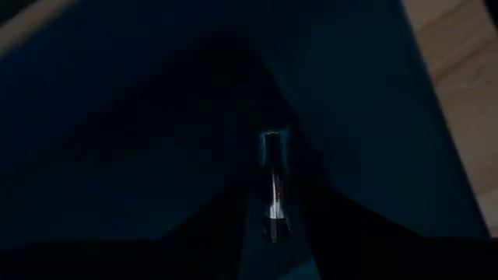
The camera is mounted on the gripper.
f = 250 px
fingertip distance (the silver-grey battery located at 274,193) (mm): 6
